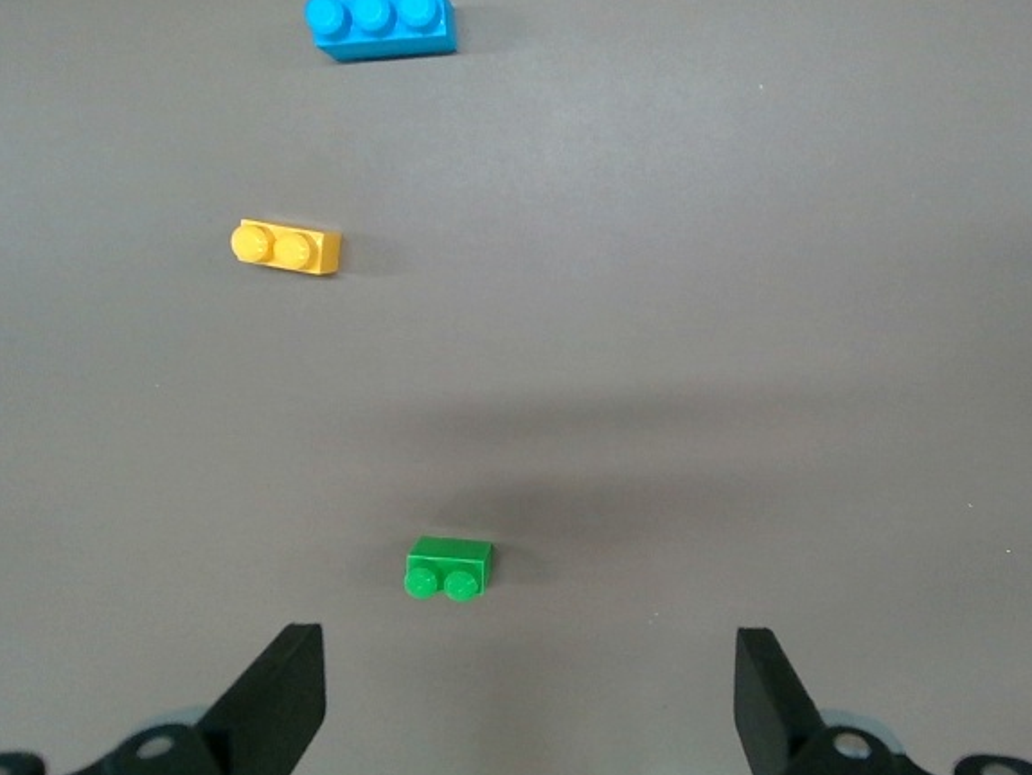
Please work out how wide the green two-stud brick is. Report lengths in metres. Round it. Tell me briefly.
The green two-stud brick: about 0.07m.
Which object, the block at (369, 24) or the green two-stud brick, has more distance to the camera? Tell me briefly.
The green two-stud brick sits farther back.
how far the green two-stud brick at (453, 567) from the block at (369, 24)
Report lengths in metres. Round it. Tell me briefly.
About 0.40m.
